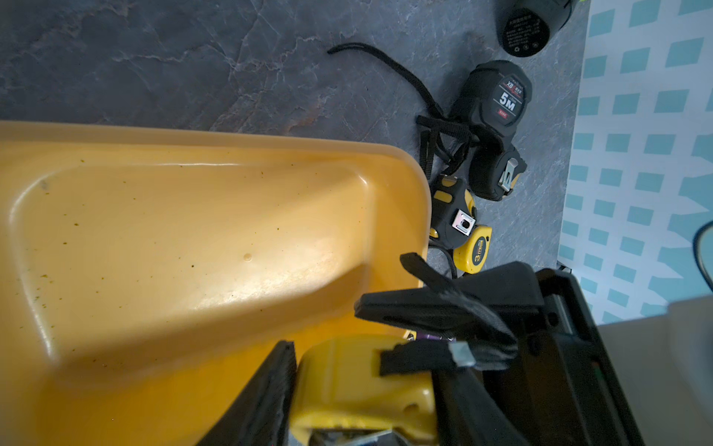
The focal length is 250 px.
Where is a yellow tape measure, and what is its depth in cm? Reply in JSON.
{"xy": [346, 379], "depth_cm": 7.3}
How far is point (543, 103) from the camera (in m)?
0.356
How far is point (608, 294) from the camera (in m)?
0.508
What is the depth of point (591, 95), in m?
0.436
